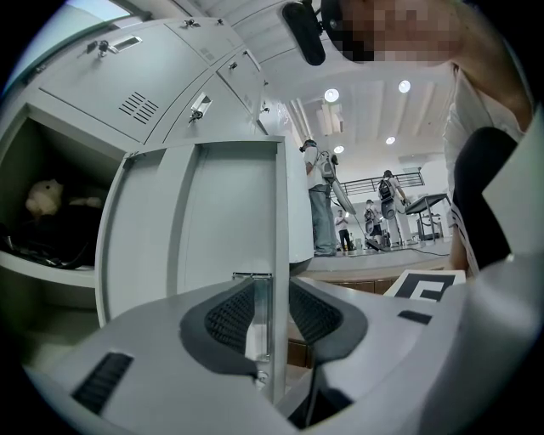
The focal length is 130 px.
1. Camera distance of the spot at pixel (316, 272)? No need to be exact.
0.91 m
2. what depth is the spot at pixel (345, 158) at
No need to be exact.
4.78 m
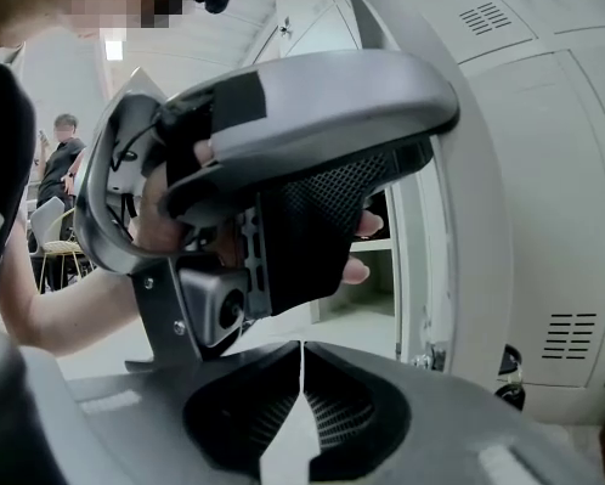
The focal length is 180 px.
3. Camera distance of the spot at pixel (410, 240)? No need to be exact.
0.26 m
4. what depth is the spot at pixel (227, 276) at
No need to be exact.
0.09 m
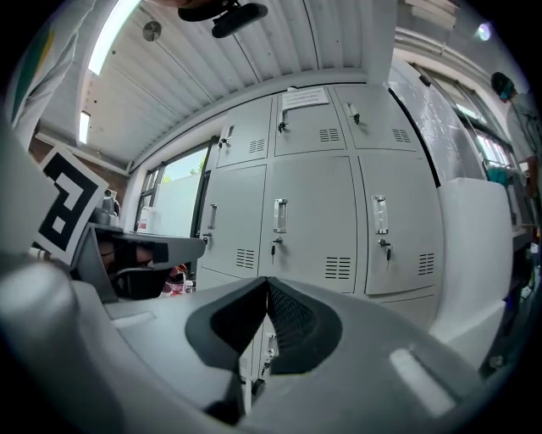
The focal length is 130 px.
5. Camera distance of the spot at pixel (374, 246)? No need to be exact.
0.27 m
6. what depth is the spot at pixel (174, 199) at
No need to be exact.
1.76 m
